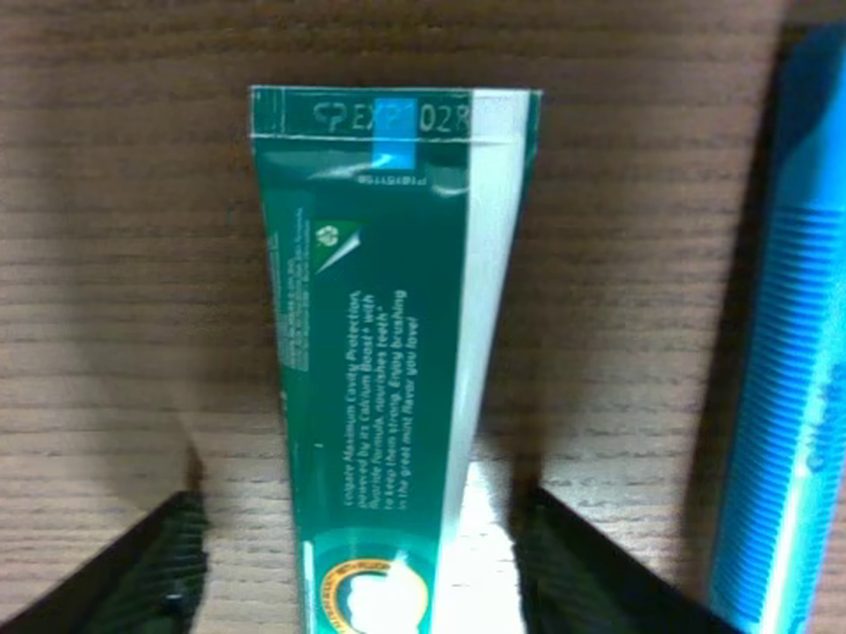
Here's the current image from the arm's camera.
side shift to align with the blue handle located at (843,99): 5.5 cm right.
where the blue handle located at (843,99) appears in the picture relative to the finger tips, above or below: Above.
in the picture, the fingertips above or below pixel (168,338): Below.
